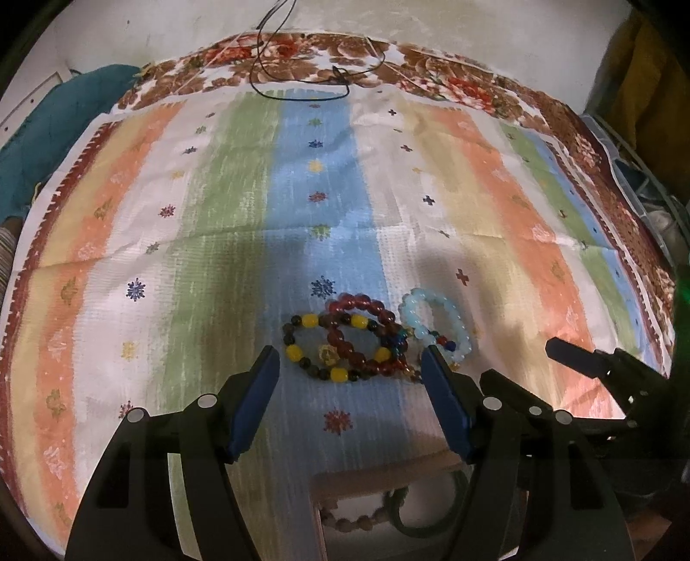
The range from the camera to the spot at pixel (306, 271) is 24.2 cm.
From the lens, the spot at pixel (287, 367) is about 20.0 cm away.
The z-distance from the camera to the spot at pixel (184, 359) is 18.4 cm.
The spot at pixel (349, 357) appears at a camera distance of 20.0 cm.
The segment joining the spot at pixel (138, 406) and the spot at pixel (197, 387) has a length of 6.5 cm.
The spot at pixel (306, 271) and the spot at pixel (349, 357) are 9.0 cm apart.
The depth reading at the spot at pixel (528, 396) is 10.2 cm.
